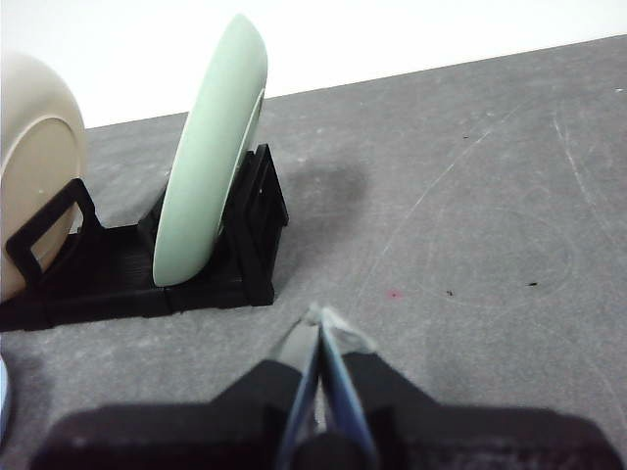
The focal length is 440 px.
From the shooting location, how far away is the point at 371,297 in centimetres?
31.1

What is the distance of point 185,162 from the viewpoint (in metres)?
0.23

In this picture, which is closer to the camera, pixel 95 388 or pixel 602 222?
pixel 95 388

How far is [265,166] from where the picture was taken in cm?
35.1

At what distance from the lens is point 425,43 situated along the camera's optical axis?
2.299 feet

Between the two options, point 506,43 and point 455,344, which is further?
point 506,43

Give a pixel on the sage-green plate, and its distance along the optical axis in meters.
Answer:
(211,147), 0.235 meters

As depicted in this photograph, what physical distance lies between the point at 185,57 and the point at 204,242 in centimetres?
58.2

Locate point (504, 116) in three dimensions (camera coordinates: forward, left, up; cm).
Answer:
(51.1, -21.0, 13.6)

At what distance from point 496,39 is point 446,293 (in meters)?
0.55

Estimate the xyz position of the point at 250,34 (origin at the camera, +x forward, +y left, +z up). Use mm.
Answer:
(272, 44, 122)

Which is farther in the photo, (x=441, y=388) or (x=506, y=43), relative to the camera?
(x=506, y=43)

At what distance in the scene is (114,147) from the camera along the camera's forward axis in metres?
0.70

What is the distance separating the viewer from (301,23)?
2.287 feet

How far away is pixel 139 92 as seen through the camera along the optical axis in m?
0.78

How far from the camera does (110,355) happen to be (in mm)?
313

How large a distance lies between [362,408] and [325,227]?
32.1cm

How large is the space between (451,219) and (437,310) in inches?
4.16
